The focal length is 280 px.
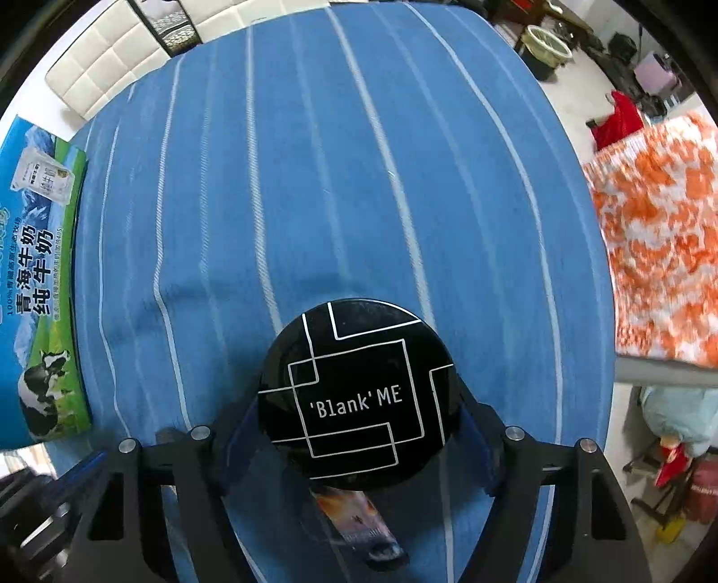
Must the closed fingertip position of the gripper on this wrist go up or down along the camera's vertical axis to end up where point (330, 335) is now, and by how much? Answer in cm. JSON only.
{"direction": "up", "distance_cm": 2.6}

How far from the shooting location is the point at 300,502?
0.116 m

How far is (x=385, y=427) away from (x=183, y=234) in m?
0.135

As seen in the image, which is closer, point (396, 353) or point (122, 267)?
point (396, 353)

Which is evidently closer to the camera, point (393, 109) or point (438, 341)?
point (438, 341)

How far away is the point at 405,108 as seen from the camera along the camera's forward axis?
0.119 metres

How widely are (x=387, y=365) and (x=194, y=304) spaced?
0.326 ft

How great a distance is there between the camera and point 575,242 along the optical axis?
110mm

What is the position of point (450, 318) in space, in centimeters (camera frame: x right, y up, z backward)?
(4.1, -0.6, -11.4)

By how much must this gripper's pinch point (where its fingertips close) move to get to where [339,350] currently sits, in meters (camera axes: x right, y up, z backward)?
(-0.006, 0.021, 0.036)

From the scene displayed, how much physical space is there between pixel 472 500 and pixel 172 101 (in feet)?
1.067

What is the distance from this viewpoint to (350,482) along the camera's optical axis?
87 mm

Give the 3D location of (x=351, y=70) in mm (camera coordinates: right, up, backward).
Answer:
(-3, 141, -122)

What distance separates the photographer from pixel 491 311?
0.113 meters

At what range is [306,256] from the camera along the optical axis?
0.393ft

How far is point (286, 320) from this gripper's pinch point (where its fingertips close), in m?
0.044

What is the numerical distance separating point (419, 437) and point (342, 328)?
0.154 ft

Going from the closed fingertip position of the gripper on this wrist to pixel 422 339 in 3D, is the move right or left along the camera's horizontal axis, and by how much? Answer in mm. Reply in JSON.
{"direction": "right", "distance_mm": 22}

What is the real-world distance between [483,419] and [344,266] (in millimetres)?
82

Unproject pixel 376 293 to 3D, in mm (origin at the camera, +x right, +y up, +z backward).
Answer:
(9, 5, -117)

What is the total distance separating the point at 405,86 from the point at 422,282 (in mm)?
114

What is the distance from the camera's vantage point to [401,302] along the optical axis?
0.116m

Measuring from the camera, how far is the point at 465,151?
0.380 ft

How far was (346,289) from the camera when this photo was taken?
0.118 meters
